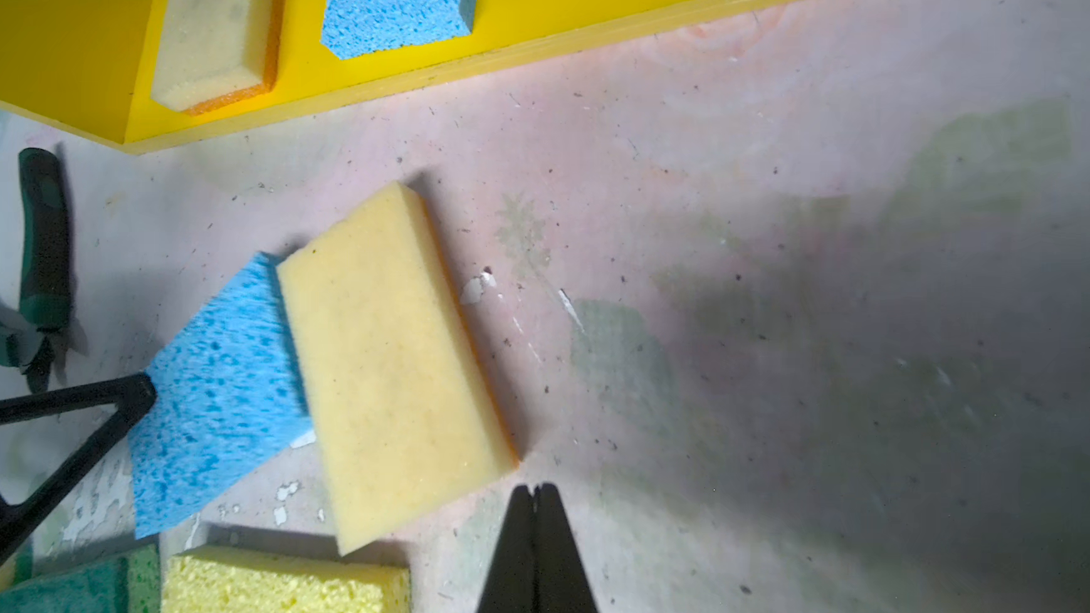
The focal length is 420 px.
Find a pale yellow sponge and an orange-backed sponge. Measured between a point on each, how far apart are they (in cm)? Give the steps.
Pale yellow sponge: pixel (413, 441), depth ≈ 15.0 cm
Orange-backed sponge: pixel (220, 34), depth ≈ 21.5 cm
Gap in the image plane ≈ 20.4 cm
Depth gap = 21.5 − 15.0 = 6.5 cm
Distance = √(gap in the image plane² + depth gap²) = √(20.4² + 6.5²) = 21.4 cm
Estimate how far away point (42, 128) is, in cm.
34.6
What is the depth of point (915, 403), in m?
0.121
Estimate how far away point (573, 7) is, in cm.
16.9
